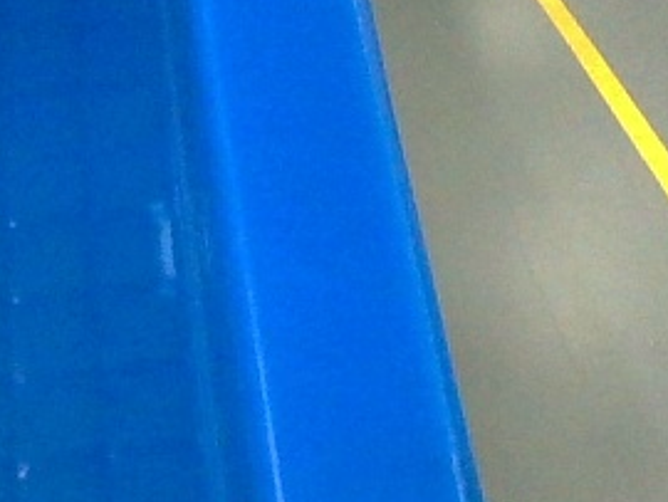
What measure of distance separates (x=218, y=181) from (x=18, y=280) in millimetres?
173

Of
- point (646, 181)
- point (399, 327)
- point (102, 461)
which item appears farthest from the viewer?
point (646, 181)

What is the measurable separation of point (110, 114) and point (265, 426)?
0.203m

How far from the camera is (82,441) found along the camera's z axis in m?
0.226

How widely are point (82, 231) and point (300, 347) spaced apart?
0.183 m

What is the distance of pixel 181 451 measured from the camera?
0.226 m

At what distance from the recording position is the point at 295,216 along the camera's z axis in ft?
0.277

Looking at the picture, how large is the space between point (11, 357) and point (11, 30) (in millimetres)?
96

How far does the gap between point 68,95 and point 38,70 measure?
12mm

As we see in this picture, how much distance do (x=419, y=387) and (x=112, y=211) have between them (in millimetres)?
187

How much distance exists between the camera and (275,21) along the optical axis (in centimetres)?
9.0

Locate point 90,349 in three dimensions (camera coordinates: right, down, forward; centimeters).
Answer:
(-5.9, 2.4, 23.7)

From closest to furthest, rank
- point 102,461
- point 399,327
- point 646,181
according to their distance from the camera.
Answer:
1. point 399,327
2. point 102,461
3. point 646,181

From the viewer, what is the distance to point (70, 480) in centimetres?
22.2

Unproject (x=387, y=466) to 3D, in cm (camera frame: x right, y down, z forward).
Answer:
(0.4, 1.7, 7.7)

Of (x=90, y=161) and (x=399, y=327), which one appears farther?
(x=90, y=161)

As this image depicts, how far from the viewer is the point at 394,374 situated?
0.261 ft

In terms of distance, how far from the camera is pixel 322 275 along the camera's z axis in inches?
3.24

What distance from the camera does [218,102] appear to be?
0.285 feet

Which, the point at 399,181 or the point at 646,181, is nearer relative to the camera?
the point at 399,181

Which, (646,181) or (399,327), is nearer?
(399,327)

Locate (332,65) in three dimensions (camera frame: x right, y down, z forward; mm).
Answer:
(0, -16, 89)

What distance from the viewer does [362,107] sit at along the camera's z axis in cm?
8.8
